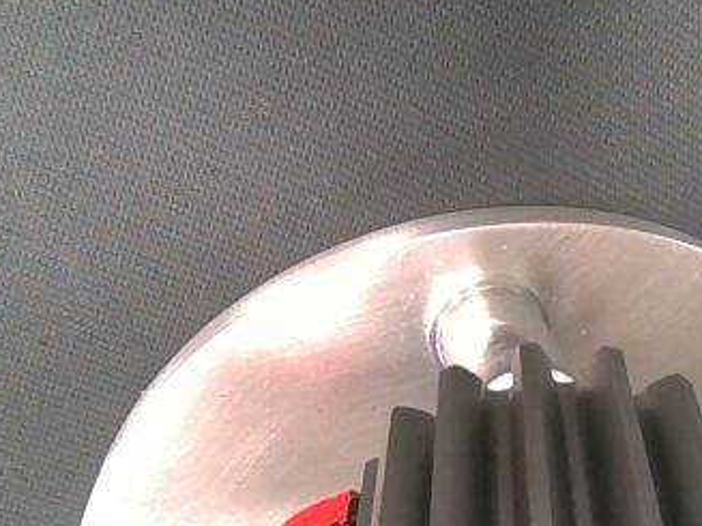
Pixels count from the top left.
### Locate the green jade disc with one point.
not visible

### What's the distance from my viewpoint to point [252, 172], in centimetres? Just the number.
11

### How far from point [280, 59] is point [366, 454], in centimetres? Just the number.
6

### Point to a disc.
[239, 451]

